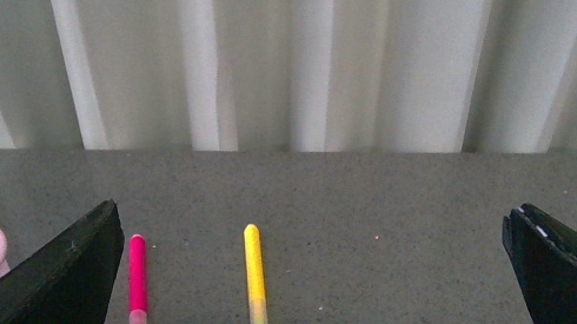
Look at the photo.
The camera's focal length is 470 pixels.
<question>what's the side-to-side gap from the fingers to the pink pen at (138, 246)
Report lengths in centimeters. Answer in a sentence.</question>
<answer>The side offset from the fingertips to the pink pen at (138, 246) works out to 14.4cm to the left.</answer>
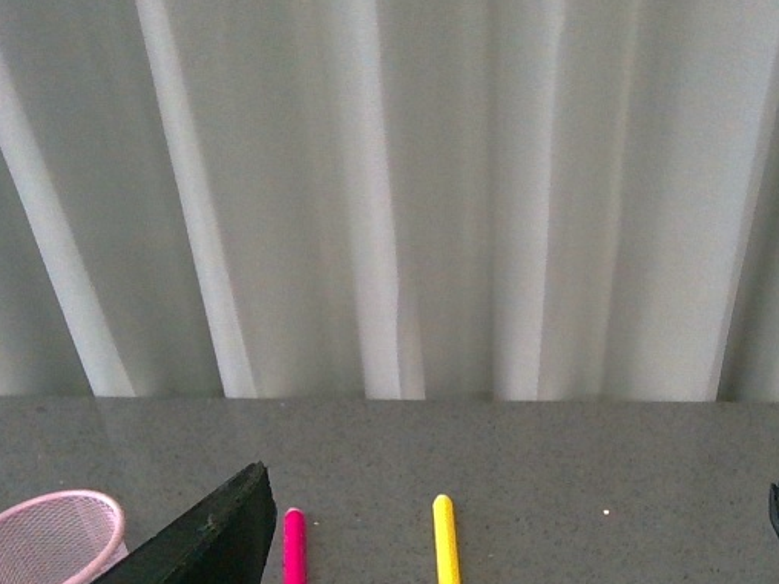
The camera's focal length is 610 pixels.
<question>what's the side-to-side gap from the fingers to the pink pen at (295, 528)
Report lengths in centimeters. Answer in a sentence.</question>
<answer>The side offset from the fingertips to the pink pen at (295, 528) works out to 14.2cm to the left.</answer>
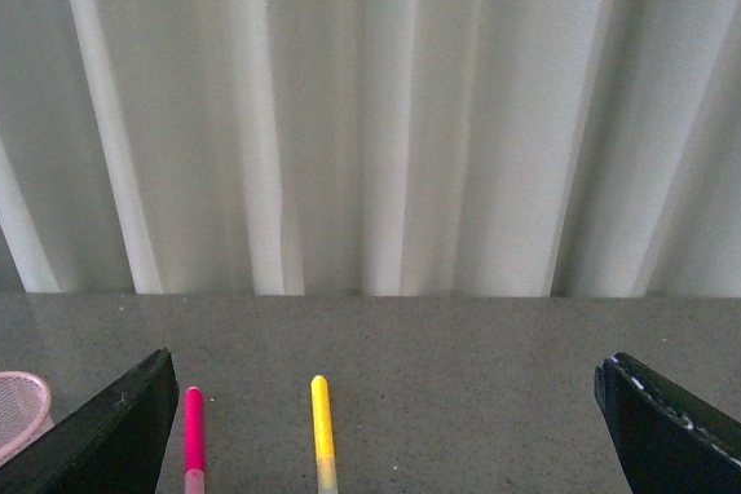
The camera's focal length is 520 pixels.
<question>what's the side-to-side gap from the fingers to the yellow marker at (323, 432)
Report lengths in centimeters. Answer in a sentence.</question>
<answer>The side offset from the fingertips to the yellow marker at (323, 432) works out to 2.0cm to the left.</answer>
